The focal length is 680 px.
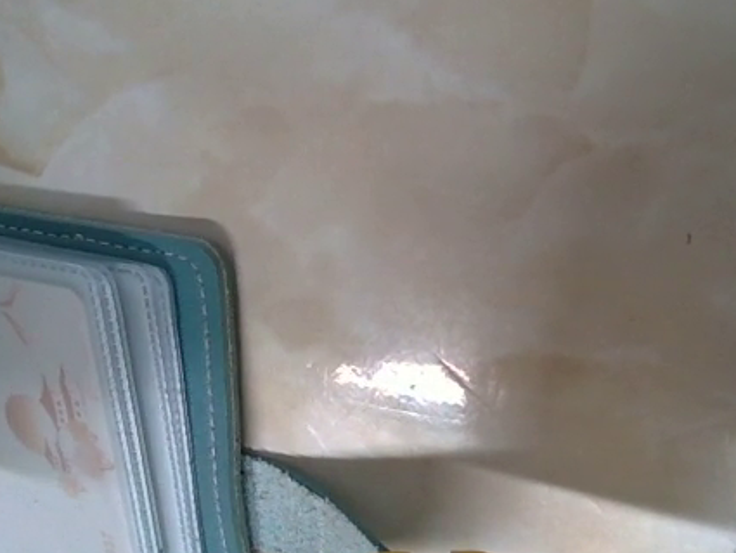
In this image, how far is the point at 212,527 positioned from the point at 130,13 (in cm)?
8.7

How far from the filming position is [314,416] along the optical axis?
0.384 feet

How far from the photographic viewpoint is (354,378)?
0.364 feet

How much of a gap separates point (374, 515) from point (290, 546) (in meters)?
0.02

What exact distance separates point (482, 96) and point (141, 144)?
0.188 ft

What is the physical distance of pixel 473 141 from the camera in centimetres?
9.1

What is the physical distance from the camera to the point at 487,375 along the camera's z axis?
0.10m

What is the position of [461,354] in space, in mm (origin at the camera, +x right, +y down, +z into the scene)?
(14, 12, 101)

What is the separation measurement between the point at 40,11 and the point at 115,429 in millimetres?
68

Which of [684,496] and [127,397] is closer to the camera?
[684,496]

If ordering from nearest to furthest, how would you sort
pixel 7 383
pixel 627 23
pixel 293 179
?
pixel 627 23
pixel 293 179
pixel 7 383

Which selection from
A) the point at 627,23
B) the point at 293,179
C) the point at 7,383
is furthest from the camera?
the point at 7,383

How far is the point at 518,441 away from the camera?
10.2 cm

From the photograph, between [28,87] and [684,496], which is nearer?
[684,496]

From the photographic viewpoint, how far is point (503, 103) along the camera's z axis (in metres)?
0.09

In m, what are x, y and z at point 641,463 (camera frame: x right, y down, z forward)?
(0.040, 0.027, 0.094)

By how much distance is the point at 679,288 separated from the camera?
8.5 centimetres

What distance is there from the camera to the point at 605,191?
8.5 cm

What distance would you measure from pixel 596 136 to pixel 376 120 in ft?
0.10

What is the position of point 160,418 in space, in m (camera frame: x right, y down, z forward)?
(-0.035, 0.024, 0.117)

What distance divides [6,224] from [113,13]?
0.05m

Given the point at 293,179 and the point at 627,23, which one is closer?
the point at 627,23

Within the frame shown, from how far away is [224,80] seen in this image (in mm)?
104
